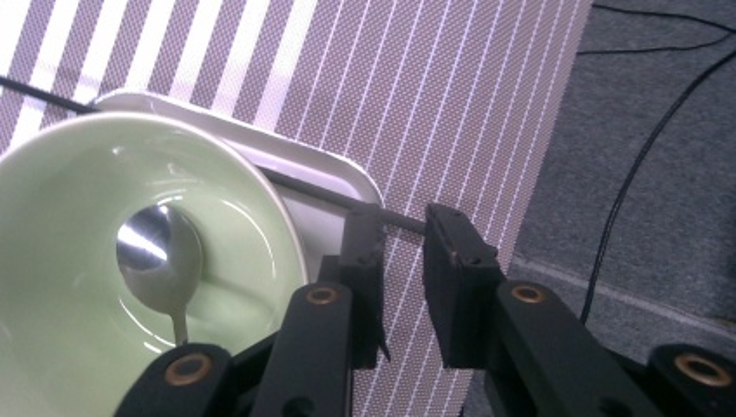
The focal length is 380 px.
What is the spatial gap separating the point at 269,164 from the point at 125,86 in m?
0.08

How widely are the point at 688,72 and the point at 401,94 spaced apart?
1002 mm

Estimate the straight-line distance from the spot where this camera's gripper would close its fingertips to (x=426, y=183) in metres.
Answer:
0.08

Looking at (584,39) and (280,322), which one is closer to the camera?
(280,322)

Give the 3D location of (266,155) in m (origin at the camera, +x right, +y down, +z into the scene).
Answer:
(-0.051, -0.027, 0.190)

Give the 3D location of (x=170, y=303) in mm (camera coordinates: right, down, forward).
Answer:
(-83, 39, 157)

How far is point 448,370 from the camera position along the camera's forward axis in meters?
0.21

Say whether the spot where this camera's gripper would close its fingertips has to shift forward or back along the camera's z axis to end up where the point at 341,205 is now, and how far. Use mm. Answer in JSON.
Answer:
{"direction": "forward", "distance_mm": 76}

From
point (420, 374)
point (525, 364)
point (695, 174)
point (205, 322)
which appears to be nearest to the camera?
point (525, 364)

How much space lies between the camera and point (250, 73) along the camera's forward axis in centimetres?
18.9

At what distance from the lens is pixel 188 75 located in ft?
0.62

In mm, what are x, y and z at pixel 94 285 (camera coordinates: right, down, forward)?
(-122, 34, 167)

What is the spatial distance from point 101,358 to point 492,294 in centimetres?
16.5

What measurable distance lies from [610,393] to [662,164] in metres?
1.03

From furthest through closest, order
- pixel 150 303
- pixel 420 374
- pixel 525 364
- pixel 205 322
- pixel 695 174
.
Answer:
pixel 695 174
pixel 420 374
pixel 205 322
pixel 150 303
pixel 525 364

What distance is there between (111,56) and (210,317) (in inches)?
5.49

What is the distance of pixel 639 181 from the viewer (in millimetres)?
846

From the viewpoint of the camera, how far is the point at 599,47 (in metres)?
0.85

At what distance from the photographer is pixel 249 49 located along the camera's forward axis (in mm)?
189

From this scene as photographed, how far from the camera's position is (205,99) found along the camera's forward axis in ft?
0.62

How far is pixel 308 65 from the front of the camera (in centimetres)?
18.9

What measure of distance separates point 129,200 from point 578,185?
896mm

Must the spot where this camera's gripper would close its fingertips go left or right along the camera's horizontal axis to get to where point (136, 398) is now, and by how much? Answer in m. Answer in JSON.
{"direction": "left", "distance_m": 0.040}

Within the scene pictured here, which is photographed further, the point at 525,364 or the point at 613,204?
the point at 613,204

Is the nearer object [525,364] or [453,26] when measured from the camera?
[525,364]

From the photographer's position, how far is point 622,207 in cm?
84.6

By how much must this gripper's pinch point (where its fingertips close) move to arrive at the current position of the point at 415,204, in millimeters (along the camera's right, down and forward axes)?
(15, -9, 79)
